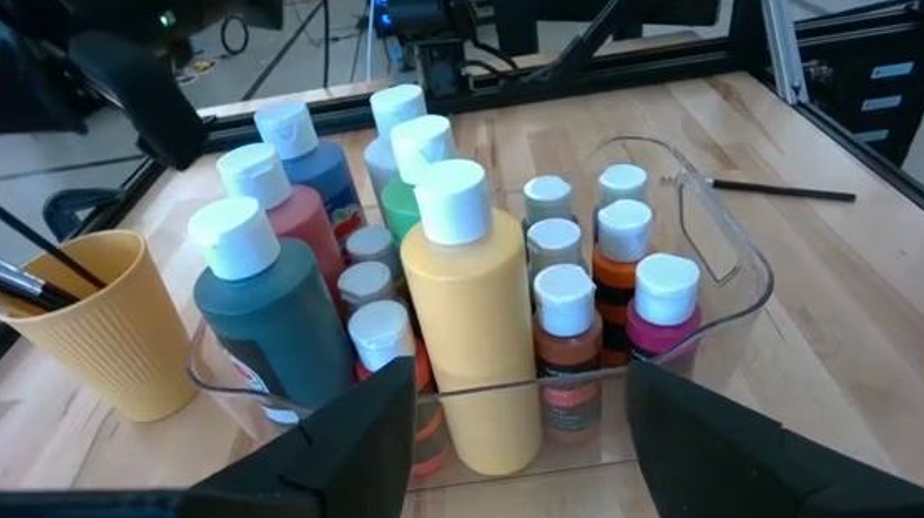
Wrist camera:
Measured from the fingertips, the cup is 288 mm away.
